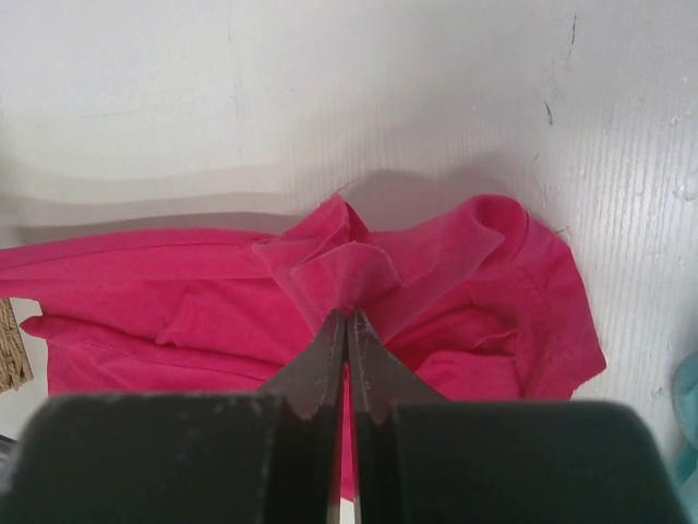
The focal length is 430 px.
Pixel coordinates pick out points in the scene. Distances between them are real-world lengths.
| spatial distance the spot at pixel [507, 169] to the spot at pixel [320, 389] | 22.2 cm |
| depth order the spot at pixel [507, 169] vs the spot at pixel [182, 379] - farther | The spot at pixel [182, 379] |
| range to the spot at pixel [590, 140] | 23.7 cm |
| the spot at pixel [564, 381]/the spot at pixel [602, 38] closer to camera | The spot at pixel [602, 38] |
